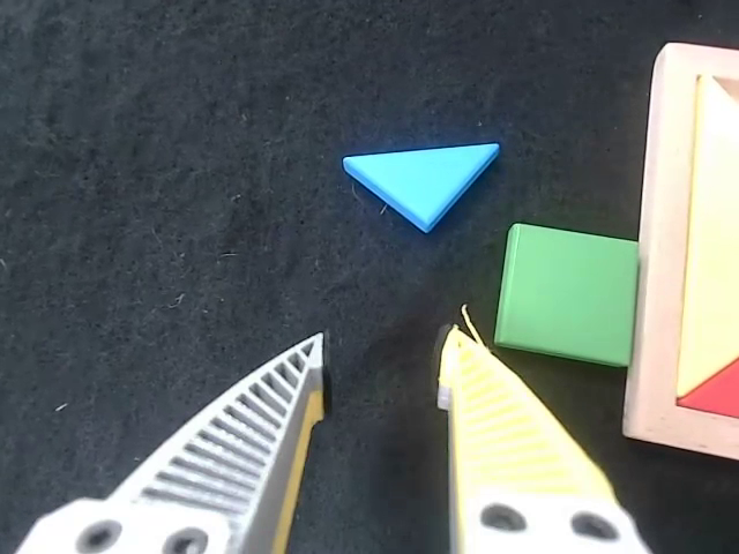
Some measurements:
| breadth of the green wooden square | 1.4 in |
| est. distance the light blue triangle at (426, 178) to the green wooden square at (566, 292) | 2.0 in |
